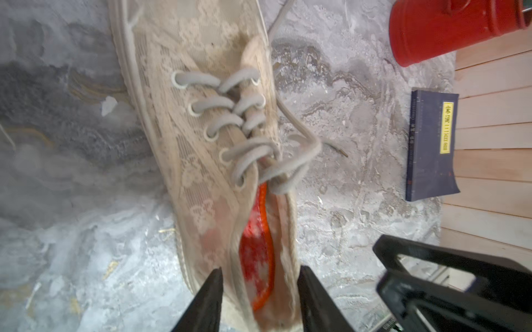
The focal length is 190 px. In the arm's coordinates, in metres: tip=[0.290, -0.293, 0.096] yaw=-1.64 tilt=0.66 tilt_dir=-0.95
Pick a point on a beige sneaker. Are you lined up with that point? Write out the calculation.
Beige sneaker: at (192, 50)
Where the gripper would land, going straight down: (214, 225)
Error right in the picture: about -0.024 m
Error up in the picture: about 0.114 m
Picture right, in the arm's axes = (cos(yaw), sin(yaw)) = (cos(-1.64), sin(-1.64)) = (-0.069, -0.998)
Picture up, in the arm's axes = (-sin(yaw), cos(yaw)) = (0.998, -0.069)
Move = error right * picture right + error up * picture up = -0.024 * (-0.069, -0.998) + 0.114 * (0.998, -0.069) = (0.115, 0.016) m
New position = tip + move = (0.290, -0.293) + (0.115, 0.016) = (0.405, -0.277) m
Distance to move = sqrt(0.115^2 + 0.016^2) = 0.116 m
Lined up (within 0.02 m)? 0.116 >= 0.02, so no
